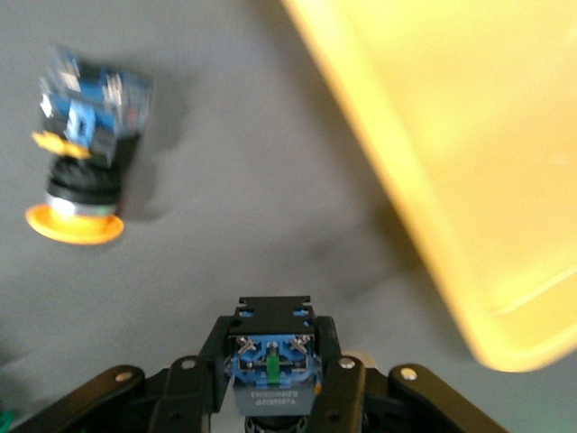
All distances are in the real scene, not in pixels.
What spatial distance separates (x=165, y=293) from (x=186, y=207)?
5.4 centimetres

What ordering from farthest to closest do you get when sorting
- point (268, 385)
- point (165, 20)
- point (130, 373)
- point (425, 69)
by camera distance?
point (425, 69), point (165, 20), point (268, 385), point (130, 373)

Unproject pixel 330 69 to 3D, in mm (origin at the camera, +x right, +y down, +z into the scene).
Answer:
(17, -66, 154)

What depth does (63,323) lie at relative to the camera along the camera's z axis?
0.198m

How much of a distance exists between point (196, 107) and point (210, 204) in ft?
0.165

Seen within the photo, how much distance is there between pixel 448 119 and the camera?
19.2 centimetres

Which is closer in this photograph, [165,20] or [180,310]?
[165,20]

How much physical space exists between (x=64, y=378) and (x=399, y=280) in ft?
0.702

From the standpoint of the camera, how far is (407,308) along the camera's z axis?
22.8 centimetres

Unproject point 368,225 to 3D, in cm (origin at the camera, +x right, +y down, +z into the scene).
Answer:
(4.6, 0.5, 20.6)

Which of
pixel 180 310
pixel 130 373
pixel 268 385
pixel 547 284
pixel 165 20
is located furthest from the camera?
pixel 547 284

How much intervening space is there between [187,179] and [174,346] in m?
0.105

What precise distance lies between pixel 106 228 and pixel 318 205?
10.9cm

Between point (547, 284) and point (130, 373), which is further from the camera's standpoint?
point (547, 284)

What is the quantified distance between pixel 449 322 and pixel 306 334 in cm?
14.9

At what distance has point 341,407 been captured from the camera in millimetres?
88

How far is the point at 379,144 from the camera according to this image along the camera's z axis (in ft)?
0.538

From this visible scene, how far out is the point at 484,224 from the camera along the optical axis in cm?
21.6

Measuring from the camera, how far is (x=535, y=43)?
0.187m

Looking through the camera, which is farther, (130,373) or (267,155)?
(267,155)

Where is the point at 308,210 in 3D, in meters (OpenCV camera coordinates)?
(0.010, -0.004, 0.199)

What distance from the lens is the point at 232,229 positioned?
19.6 cm

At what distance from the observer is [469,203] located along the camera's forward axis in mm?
210
